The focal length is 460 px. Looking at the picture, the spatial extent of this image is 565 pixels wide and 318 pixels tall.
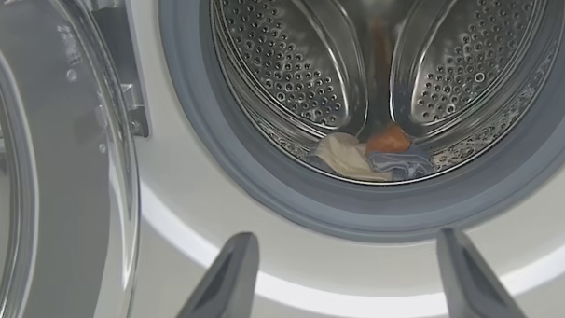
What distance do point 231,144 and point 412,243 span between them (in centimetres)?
16.9

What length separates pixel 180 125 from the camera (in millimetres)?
352

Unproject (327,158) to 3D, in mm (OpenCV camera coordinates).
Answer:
(38, -1, 377)

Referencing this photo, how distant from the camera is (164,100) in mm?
342

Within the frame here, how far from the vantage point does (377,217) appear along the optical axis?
0.361 meters

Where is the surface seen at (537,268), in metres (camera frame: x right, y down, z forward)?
(0.211, 0.091, 0.356)

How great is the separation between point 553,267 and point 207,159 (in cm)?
29.3

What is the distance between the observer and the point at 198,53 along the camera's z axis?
31.9 centimetres

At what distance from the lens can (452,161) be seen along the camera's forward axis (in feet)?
1.178

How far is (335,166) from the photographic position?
376 millimetres

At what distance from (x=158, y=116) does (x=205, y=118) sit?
0.111ft

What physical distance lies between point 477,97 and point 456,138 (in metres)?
0.037

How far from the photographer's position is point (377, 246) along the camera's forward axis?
38.1 centimetres

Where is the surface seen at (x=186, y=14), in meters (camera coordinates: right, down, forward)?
(-0.062, -0.094, 0.306)

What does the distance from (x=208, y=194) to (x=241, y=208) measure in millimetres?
29

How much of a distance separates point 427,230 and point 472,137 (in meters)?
0.084

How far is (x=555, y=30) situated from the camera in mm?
300

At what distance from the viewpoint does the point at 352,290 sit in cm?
39.9
